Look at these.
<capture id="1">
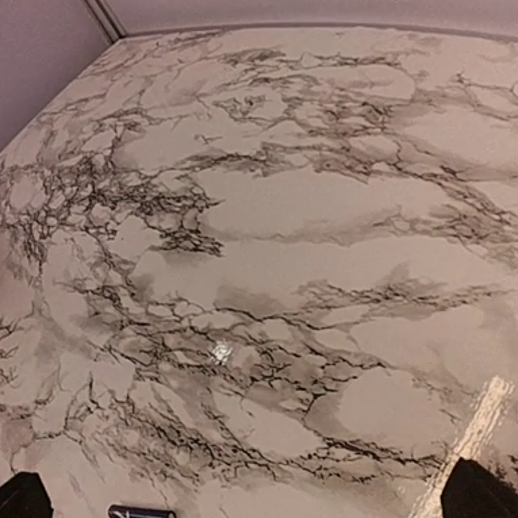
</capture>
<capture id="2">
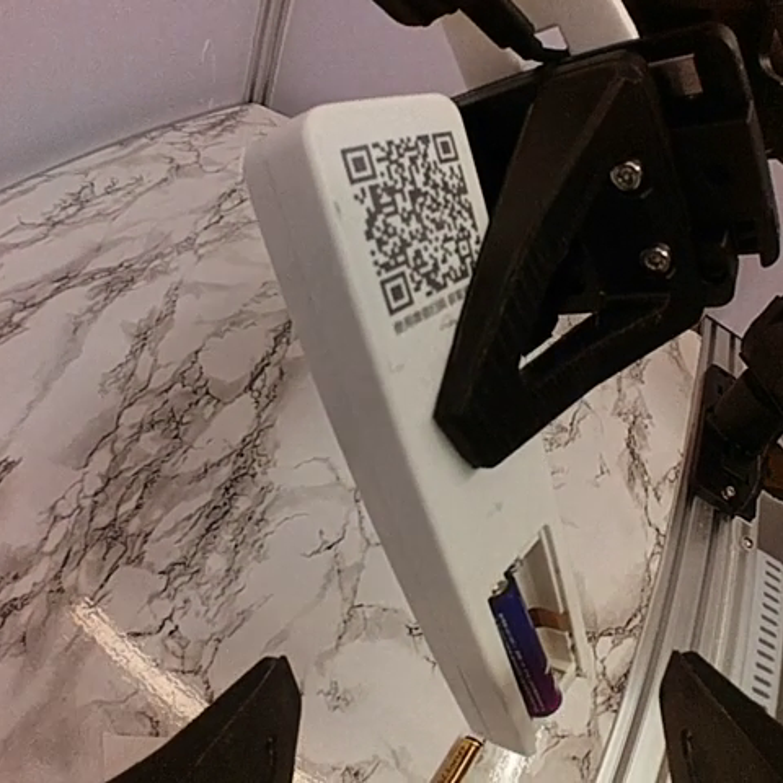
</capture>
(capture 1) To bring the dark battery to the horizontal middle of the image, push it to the right.
